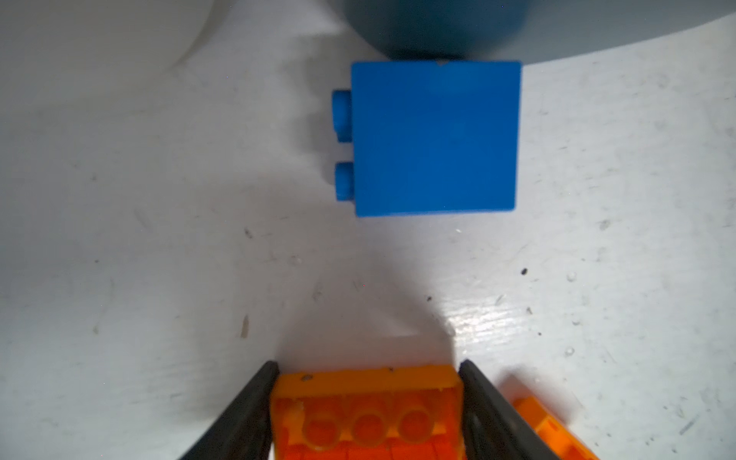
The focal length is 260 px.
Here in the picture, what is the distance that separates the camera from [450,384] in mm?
85

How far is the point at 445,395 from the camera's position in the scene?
0.08 m

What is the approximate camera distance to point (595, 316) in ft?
0.33

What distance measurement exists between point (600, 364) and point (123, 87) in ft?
0.64

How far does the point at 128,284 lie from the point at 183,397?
4.4 cm

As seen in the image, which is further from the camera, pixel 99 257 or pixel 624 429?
pixel 624 429

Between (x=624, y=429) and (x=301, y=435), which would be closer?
(x=301, y=435)

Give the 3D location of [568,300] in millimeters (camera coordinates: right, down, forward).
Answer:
(77, 27, 98)

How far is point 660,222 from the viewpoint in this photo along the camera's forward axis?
96 millimetres

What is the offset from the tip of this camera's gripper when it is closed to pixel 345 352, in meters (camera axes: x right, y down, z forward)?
(-0.007, -0.006, 0.003)

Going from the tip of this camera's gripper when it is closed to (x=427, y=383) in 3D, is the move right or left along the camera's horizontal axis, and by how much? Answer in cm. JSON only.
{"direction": "right", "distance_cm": 2.1}

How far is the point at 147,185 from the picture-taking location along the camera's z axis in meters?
0.09

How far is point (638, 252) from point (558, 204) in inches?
1.47

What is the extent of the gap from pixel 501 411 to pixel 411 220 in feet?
0.19

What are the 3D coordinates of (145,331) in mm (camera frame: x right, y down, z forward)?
(-79, 36, 92)

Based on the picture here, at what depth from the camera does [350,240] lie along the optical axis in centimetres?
9.2

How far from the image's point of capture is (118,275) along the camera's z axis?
8.8 centimetres

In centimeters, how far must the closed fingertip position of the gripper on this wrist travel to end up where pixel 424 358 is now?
2.4

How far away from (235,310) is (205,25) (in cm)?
8.7

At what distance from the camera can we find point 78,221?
0.279 feet

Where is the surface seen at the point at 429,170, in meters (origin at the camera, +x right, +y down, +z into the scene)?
(0.014, -0.011, 0.059)

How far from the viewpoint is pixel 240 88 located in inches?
3.24

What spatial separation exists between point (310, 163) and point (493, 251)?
72 millimetres

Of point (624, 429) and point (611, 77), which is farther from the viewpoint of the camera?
point (624, 429)

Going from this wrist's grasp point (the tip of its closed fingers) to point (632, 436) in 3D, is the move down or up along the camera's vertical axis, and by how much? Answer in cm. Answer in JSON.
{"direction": "down", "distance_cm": 3.2}
